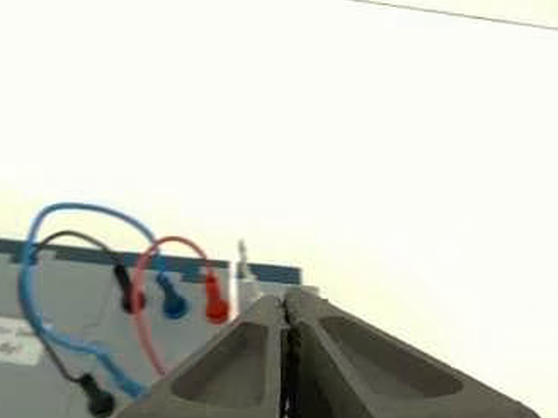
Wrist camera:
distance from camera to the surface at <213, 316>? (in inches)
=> It's 14.3 inches away.
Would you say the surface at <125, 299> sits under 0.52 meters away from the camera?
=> yes
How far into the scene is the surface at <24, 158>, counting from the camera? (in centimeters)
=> 54.8 centimeters from the camera.
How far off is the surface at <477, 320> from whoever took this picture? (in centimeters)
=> It's 45.0 centimeters away.
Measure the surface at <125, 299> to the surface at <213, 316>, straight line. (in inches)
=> Roughly 1.9 inches in a straight line.
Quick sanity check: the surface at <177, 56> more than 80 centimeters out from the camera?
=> no
